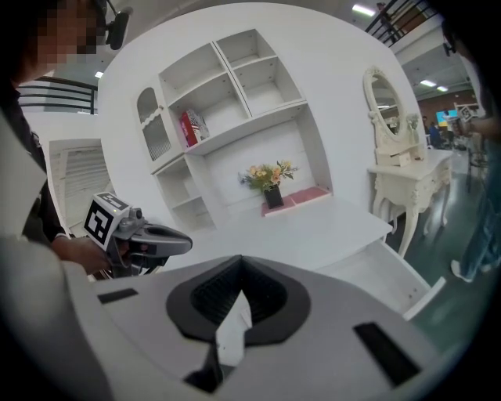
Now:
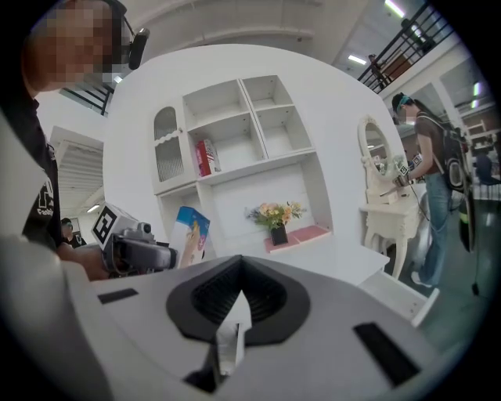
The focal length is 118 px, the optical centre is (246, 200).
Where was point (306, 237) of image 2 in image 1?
[303, 199]
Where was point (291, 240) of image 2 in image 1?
[287, 203]
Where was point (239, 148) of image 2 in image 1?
[227, 112]
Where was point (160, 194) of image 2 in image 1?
[155, 172]
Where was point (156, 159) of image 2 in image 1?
[146, 140]
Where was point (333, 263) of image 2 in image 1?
[326, 226]
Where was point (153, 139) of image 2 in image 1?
[139, 122]
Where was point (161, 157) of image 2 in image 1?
[150, 137]
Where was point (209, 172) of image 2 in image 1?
[195, 142]
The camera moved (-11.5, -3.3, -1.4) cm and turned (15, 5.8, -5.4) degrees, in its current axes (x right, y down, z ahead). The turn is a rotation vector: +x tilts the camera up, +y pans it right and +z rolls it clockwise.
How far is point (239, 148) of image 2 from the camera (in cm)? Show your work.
Match in image 1: (227, 112)
Lens distortion: too large to triangulate
Depth by eye: about 84.4 cm
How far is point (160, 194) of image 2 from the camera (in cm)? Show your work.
Match in image 1: (155, 172)
Lens distortion: too large to triangulate
Depth by eye: about 62.4 cm
